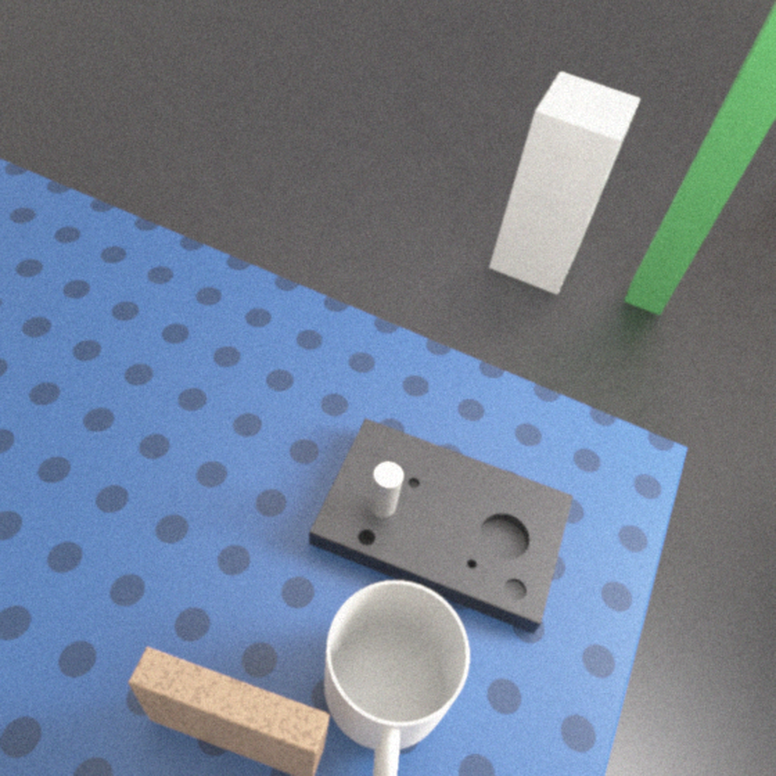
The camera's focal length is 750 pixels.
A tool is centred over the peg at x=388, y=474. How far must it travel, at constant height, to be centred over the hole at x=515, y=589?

11 cm

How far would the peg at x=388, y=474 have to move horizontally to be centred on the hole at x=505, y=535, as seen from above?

9 cm

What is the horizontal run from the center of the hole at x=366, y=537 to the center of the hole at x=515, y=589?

11 cm

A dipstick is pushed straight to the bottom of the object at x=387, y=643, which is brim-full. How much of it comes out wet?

7 cm

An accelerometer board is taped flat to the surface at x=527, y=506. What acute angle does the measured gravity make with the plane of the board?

90°

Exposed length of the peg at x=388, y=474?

5 cm

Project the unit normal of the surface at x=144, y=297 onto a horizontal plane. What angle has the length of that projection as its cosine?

90°

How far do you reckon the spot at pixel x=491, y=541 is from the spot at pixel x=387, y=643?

11 cm

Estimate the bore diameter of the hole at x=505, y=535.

4 cm

